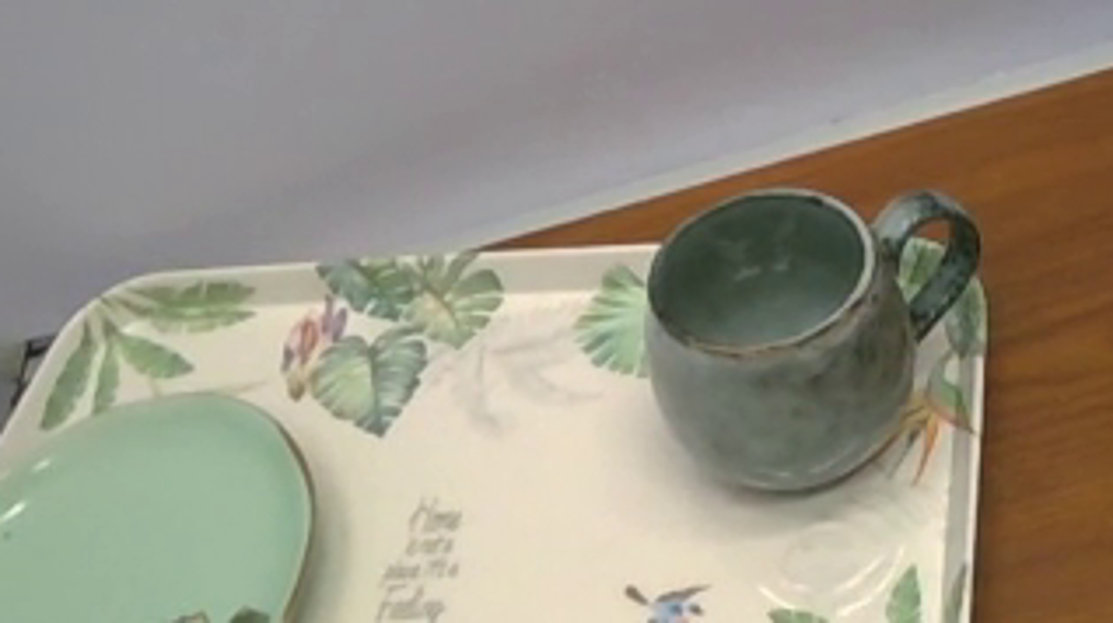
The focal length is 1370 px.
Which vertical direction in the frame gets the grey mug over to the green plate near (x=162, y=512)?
down

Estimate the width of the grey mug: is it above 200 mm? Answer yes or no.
No

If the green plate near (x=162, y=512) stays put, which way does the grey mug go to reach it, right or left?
left

